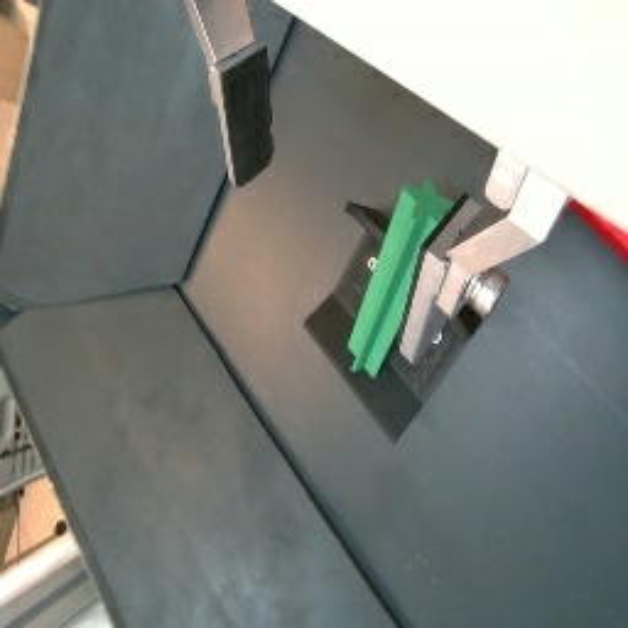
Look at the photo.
[INFO] the spot at (592, 509) z distance from camera: 0.297 meters
[INFO] the spot at (47, 496) z-depth: 2.533 meters
[INFO] lens-to-spot at (484, 325) distance: 0.327 meters
[INFO] the spot at (401, 128) or the spot at (207, 165) in front: the spot at (401, 128)
[INFO] dist the spot at (592, 509) to the spot at (484, 325): 0.133 meters
